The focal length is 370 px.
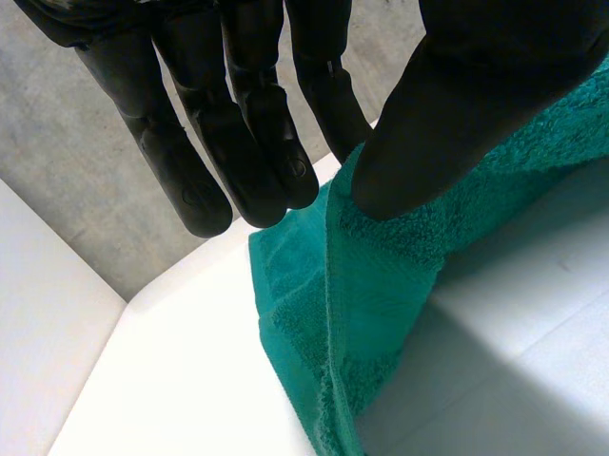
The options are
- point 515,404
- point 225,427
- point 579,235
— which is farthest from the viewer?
point 225,427

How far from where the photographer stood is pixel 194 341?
36.3cm

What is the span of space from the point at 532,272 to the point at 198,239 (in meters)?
0.567

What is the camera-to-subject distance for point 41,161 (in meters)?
0.579

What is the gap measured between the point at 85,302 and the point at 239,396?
41.7 cm

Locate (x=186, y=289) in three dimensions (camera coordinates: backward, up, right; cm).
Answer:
(-51.1, -8.0, -16.3)

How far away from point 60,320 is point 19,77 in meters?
0.361

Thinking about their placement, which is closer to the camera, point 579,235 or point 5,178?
point 579,235

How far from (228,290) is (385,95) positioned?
1.482ft

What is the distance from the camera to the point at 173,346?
0.382m

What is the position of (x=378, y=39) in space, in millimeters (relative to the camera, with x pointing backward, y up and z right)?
(-630, 326, 124)

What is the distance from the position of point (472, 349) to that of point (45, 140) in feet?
2.149

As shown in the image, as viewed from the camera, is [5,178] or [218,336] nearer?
[218,336]

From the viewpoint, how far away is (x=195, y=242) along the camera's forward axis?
66.2 centimetres

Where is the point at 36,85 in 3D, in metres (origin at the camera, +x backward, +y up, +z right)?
(-0.549, 0.217, -0.399)

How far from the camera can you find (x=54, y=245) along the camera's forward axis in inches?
22.62

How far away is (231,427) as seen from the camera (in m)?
0.228

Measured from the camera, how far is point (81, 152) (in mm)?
587

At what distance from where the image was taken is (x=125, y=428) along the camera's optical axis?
302 mm

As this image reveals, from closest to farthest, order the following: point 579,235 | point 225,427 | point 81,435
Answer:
point 579,235
point 225,427
point 81,435

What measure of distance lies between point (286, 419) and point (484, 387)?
108 millimetres

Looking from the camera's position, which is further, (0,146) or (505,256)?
(0,146)

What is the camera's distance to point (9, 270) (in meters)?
0.466
